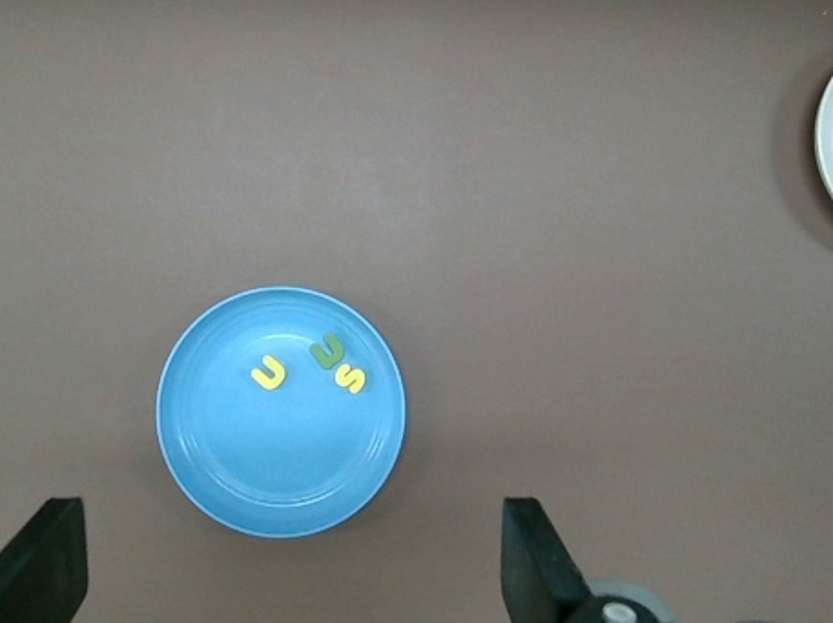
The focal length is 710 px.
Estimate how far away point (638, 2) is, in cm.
60.8
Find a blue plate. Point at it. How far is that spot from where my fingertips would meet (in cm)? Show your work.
Where the fingertips would meet: pixel (296, 512), depth ≈ 16.4 cm
Blue plate: pixel (281, 392), depth ≈ 57.8 cm
Ahead = object depth − fingertip depth = 57.8 − 16.4 = 41.4 cm
Right of the fingertips ≈ -3.8 cm
Down from the fingertips ≈ 5.8 cm
Total distance = √(ahead² + right² + down²) = √(41.4² + (-3.8)² + 5.8²) = 42.0 cm
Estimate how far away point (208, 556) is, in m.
0.57
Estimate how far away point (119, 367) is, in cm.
58.5
